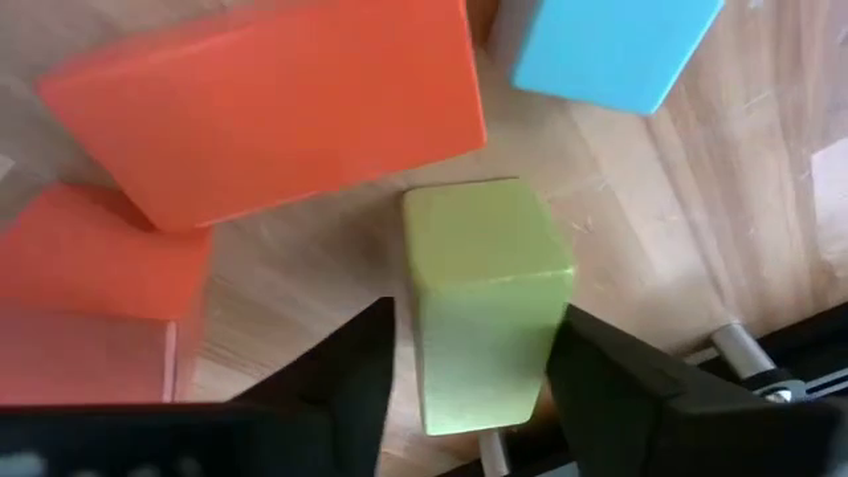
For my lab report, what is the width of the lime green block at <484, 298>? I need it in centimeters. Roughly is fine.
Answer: 3 cm
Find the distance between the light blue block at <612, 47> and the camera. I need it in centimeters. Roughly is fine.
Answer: 7 cm
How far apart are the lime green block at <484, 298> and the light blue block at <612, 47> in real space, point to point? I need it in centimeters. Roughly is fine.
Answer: 5 cm
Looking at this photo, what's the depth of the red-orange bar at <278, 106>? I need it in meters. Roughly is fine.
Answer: 0.06 m
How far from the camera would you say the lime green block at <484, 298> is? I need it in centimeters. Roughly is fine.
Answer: 8 cm
